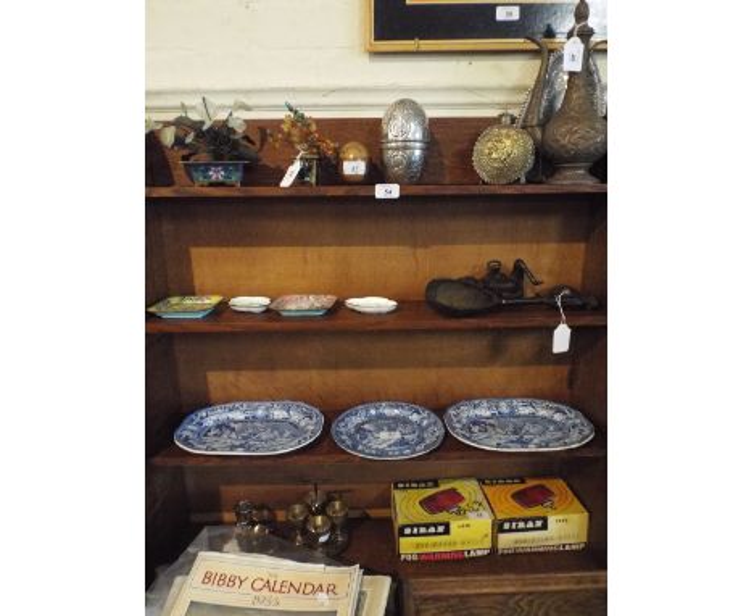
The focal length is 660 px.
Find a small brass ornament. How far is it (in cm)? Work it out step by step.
Pixel: (503, 152)
Opposite edges: (487, 183), (517, 128)
Size in pixels = sqrt((517 - 487)**2 + (183 - 128)**2) = 63 px
Real size ~ 11.3 cm
Distance = focal length * real size / size in pixels = 660 * 11.3 / 63 = 118.4 cm
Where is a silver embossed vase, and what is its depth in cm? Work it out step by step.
Pixel: (405, 141)
Opposite edges: (403, 183), (406, 99)
Size in pixels = sqrt((406 - 403)**2 + (183 - 99)**2) = 84 px
Real size ~ 15.2 cm
Distance = focal length * real size / size in pixels = 660 * 15.2 / 84 = 119.4 cm
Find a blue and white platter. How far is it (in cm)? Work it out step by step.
Pixel: (517, 424)
Opposite edges: (445, 420), (593, 429)
Size in pixels = sqrt((593 - 445)**2 + (429 - 420)**2) = 148 px
Real size ~ 29.9 cm
Distance = focal length * real size / size in pixels = 660 * 29.9 / 148 = 133.3 cm
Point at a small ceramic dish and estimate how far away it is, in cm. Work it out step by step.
Pixel: (186, 307)
Opposite edges: (147, 310), (221, 300)
Size in pixels = sqrt((221 - 147)**2 + (310 - 300)**2) = 75 px
Real size ~ 14.1 cm
Distance = focal length * real size / size in pixels = 660 * 14.1 / 75 = 124.1 cm
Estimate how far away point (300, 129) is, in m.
1.22
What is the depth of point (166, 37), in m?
1.31
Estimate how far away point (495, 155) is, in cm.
119.0
